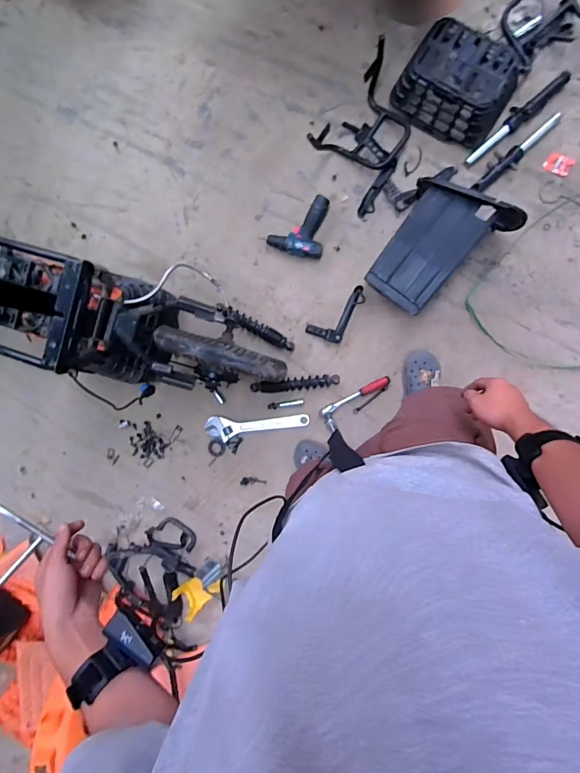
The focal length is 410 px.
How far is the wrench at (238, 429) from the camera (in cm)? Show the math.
Opposite edges: (204, 428), (307, 426)
Physical size parallel to the image plane ≈ 34.1 cm
Size in the image = √((307 − 204)² + (428 − 426)²) = 103 px
Depth = focal length × physical size / size in the image = 410 × 34.1 / 103 = 135.7 cm
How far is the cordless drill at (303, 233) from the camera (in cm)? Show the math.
Opposite edges: (317, 195), (317, 259)
Physical size parallel to the image plane ≈ 20.5 cm
Size in the image = 259 − 195 = 64 px
Depth = focal length × physical size / size in the image = 410 × 20.5 / 64 = 131.3 cm
